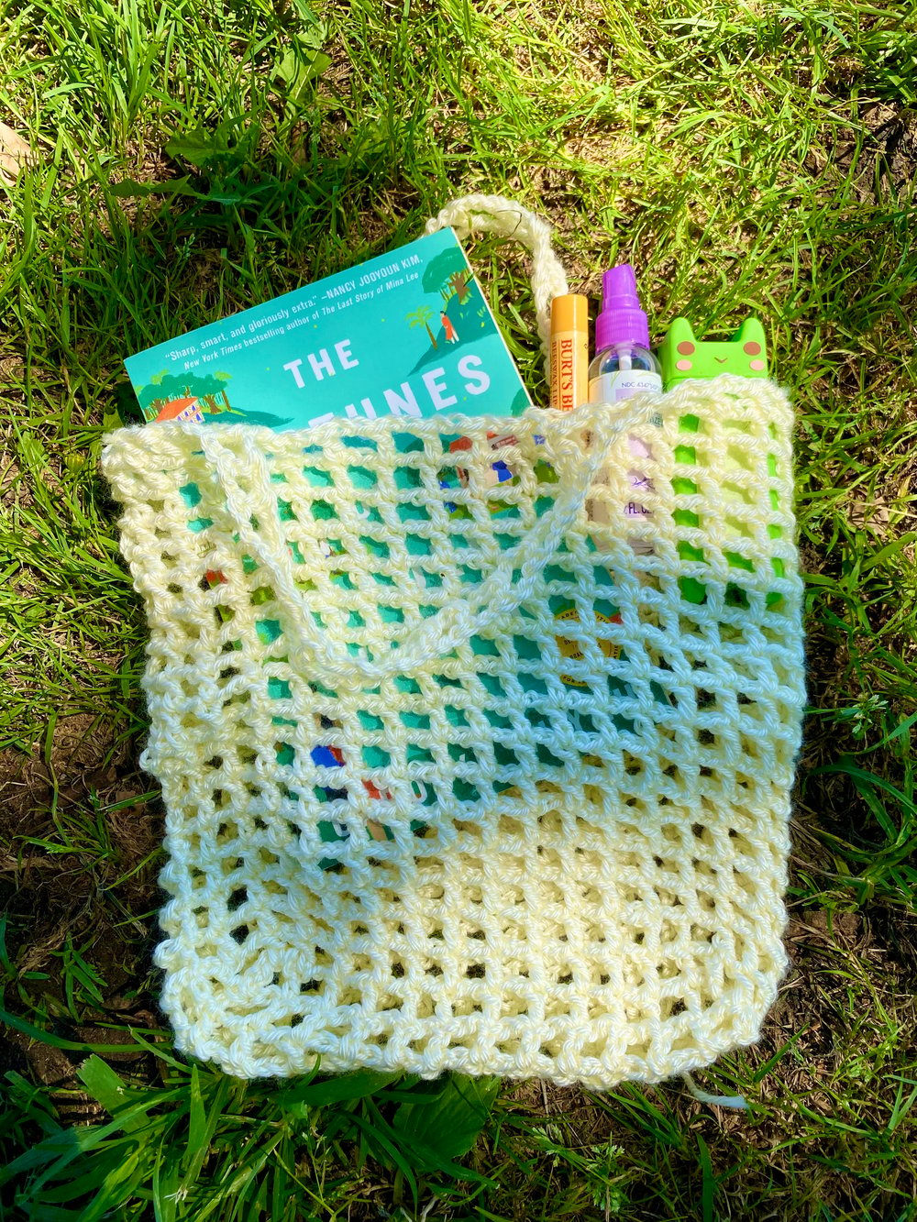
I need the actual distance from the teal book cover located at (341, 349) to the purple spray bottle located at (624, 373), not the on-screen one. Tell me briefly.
Best guess: 112 mm.
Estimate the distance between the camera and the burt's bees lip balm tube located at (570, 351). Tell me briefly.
Roughly 374 mm.
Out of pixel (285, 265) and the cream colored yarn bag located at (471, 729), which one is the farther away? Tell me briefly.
pixel (285, 265)
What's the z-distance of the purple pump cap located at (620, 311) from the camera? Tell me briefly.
I'd say 373 mm.
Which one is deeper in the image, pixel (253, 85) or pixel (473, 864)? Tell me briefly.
The farther one is pixel (253, 85).
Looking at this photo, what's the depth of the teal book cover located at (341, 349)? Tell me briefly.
That's 379 mm.
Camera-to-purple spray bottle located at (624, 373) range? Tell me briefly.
About 364 mm from the camera.
